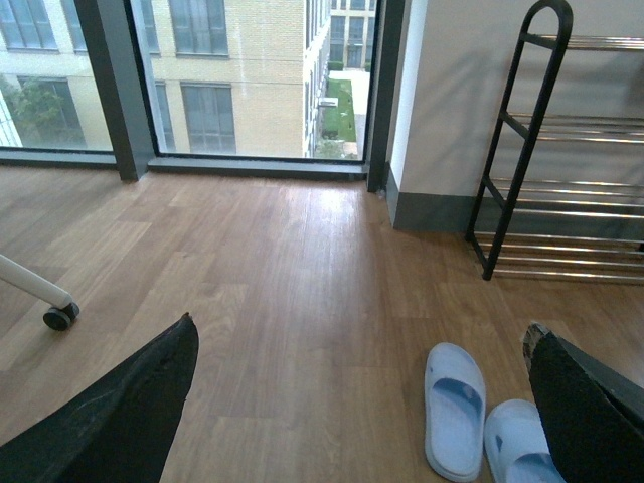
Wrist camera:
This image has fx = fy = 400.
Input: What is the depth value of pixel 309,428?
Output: approx. 62.1 cm
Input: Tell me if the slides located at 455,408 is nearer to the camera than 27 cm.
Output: no
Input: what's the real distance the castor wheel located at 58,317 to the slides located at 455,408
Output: approx. 74.5 cm
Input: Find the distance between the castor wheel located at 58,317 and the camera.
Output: approx. 77.6 cm
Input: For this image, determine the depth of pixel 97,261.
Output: approx. 101.0 cm
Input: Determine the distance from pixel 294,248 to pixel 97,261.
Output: approx. 50.0 cm
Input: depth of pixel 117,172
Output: approx. 154.6 cm
